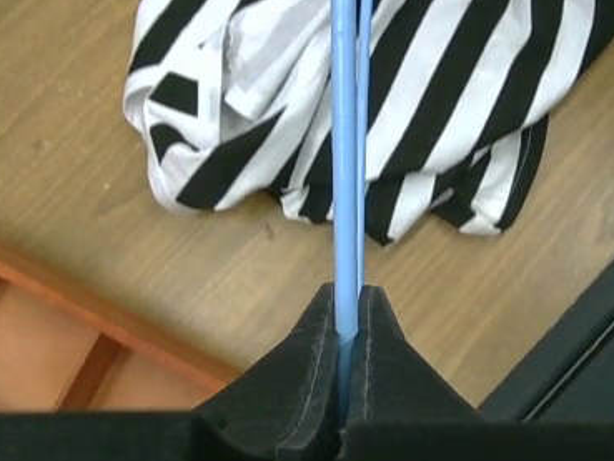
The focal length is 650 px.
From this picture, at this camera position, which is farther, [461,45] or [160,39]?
[160,39]

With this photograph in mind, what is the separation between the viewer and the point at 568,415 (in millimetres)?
378

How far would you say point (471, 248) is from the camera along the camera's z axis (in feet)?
1.28

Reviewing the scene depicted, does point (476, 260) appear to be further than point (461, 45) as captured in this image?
Yes

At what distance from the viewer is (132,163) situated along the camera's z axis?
41.6 cm

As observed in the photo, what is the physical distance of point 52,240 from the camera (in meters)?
0.42

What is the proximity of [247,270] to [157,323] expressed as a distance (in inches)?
2.45

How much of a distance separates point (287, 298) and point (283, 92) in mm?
124

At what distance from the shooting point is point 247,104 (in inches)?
14.32

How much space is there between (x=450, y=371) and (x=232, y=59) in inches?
8.75

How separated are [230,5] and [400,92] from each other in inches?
4.56

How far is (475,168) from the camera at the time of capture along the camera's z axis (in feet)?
1.24

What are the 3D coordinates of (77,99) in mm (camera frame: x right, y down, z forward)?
(-142, -82, 423)

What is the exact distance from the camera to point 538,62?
14.03 inches

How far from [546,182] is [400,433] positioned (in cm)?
38.6

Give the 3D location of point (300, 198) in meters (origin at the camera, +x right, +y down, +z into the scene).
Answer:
(-0.003, -0.019, 0.382)

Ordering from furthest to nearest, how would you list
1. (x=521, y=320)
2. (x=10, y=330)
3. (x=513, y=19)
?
(x=10, y=330)
(x=521, y=320)
(x=513, y=19)

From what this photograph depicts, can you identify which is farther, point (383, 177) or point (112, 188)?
point (112, 188)

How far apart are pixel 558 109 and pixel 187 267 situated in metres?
0.25

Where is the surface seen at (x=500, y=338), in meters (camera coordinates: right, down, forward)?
(0.117, 0.065, 0.384)

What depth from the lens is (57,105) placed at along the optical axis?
42.3 centimetres

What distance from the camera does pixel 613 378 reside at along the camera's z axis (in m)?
0.38

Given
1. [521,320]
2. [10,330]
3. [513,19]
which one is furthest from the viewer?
[10,330]
